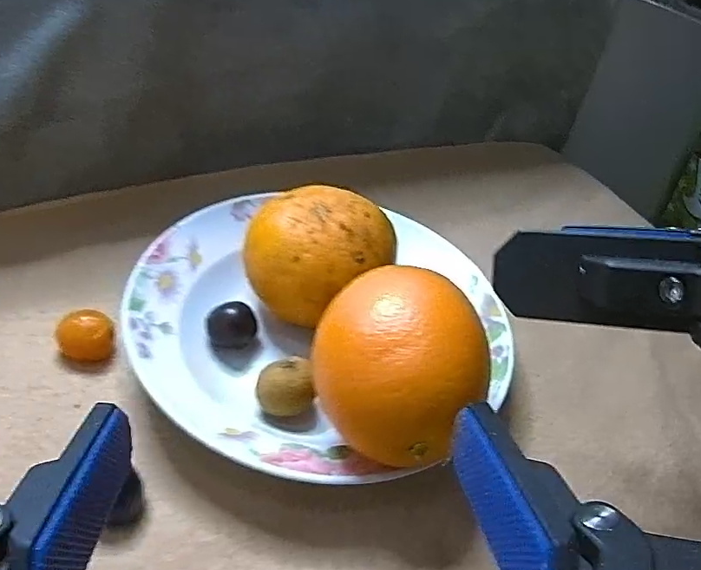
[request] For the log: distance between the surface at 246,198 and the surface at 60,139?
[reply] Approximately 109 mm.
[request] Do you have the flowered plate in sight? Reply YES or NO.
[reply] YES.
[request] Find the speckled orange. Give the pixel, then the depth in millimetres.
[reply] 317,249, 229 mm
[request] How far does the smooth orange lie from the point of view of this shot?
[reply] Approximately 161 mm.
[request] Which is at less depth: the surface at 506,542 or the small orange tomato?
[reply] The surface at 506,542.
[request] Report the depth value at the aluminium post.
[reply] I don't see any aluminium post in this image.
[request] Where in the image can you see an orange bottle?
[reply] I don't see the orange bottle anywhere in the frame.
